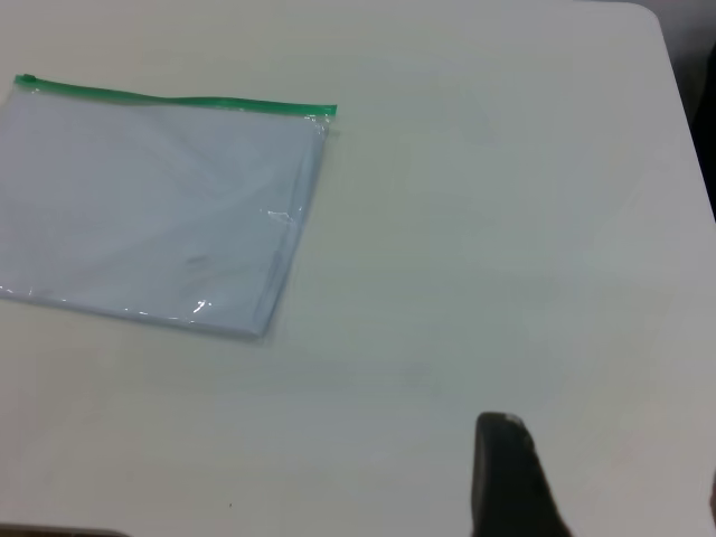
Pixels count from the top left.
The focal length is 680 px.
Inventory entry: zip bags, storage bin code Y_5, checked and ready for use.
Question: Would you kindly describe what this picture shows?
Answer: A clear plastic zip bag with a green top edge lies flat on the left of a pale tabletop, with a dark gripper finger poking in at the bottom.

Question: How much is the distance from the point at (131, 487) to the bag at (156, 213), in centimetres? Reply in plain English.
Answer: Best guess: 22.9 cm.

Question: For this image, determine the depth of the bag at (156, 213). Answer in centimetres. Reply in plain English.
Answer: Looks like 58.0 cm.

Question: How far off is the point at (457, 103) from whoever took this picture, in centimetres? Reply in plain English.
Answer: Depth: 64.5 cm.

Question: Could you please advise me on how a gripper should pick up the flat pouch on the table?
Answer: Pinch it gently by an edge and lift slowly, as it is thin and flexible and lies flat on the table.

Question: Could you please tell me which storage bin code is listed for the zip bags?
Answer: The storage bin code listed for the zip bags is Y_5.

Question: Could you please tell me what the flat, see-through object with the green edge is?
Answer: A plastic zip bag

